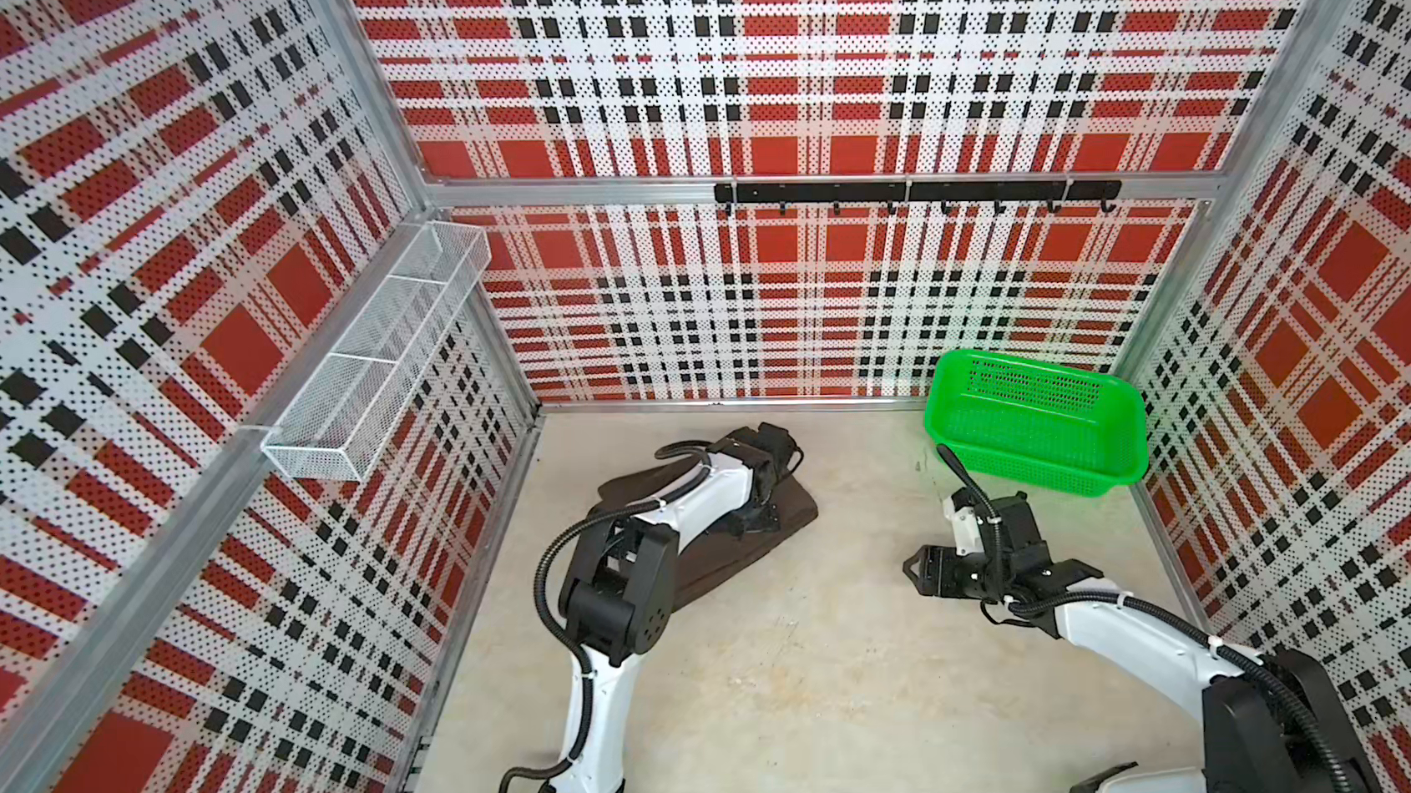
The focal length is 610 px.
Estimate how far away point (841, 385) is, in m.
1.293
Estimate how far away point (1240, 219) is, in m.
0.922
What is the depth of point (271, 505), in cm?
66.8
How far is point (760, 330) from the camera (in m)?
1.174
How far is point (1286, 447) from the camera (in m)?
0.832
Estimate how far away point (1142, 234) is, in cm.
100.6
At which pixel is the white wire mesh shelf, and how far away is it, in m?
(338, 425), 0.702 m
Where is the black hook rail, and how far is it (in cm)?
(835, 193), 90.8 cm
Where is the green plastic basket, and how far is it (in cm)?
(1064, 426), 119.5 cm
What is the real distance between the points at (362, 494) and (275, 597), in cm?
17.6
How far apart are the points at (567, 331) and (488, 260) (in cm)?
22.9
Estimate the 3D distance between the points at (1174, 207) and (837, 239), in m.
0.533
